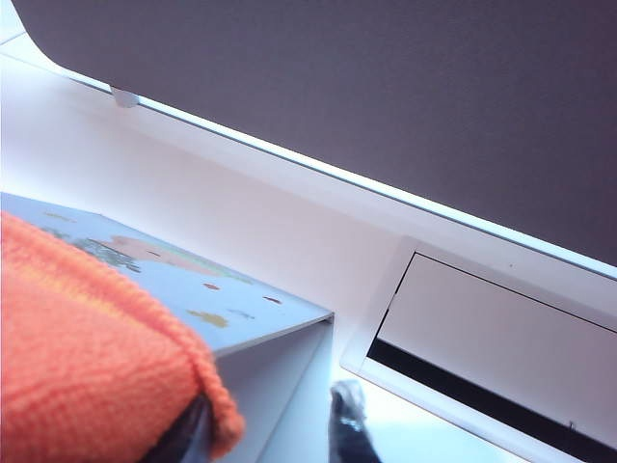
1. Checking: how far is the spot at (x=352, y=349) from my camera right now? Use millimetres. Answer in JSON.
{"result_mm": 280}
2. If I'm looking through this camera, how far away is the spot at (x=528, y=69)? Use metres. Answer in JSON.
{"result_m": 0.237}
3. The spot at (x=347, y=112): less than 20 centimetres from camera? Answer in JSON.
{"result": false}
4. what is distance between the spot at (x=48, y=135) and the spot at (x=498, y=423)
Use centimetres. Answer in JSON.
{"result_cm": 43.0}
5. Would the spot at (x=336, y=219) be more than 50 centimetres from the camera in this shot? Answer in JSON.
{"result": false}
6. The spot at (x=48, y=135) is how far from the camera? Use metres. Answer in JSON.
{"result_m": 0.405}
